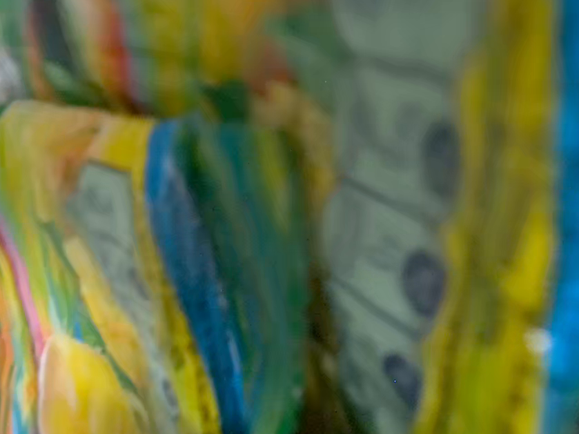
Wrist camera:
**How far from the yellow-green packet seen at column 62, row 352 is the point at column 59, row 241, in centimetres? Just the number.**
3.2

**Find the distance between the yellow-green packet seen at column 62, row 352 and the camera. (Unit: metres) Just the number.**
0.102

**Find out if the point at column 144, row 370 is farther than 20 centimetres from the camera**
no

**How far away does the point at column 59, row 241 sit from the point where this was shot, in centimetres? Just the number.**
8.6

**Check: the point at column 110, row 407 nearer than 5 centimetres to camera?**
no

